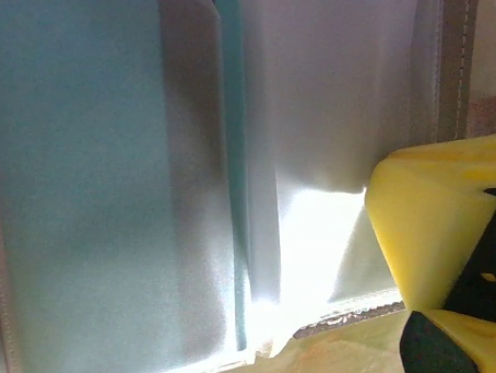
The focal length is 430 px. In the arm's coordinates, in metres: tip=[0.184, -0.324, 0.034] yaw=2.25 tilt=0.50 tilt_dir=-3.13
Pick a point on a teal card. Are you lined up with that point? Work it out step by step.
Teal card: pixel (86, 193)
Going straight down, the gripper lands at: (188, 290)
Offset right in the image ~ -0.023 m
Offset up in the image ~ 0.025 m
Image right, in the arm's axes = (cos(yaw), sin(yaw)) = (cos(2.25), sin(2.25)) = (-0.628, 0.778)
Image up, in the arm's axes = (-sin(yaw), cos(yaw)) = (-0.778, -0.628)
Move = offset right * image right + offset up * image up = -0.023 * (-0.628, 0.778) + 0.025 * (-0.778, -0.628) = (-0.005, -0.034) m
Target = tip + move = (0.184, -0.324) + (-0.005, -0.034) = (0.179, -0.358) m
Distance to move = sqrt((-0.005)**2 + (-0.034)**2) = 0.034 m
Lined up (within 0.02 m)? 0.034 >= 0.02, so no
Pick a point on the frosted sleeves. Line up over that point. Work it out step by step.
Frosted sleeves: pixel (326, 94)
Going straight down, the gripper lands at: (188, 290)
Offset right in the image ~ 0.034 m
Offset up in the image ~ 0.047 m
Image right, in the arm's axes = (cos(yaw), sin(yaw)) = (cos(2.25), sin(2.25)) = (-0.628, 0.778)
Image up, in the arm's axes = (-sin(yaw), cos(yaw)) = (-0.778, -0.628)
Move = offset right * image right + offset up * image up = 0.034 * (-0.628, 0.778) + 0.047 * (-0.778, -0.628) = (-0.058, -0.003) m
Target = tip + move = (0.184, -0.324) + (-0.058, -0.003) = (0.126, -0.327) m
Distance to move = sqrt((-0.058)**2 + (-0.003)**2) = 0.058 m
Already lined up (within 0.02 m)? 0.058 >= 0.02, so no
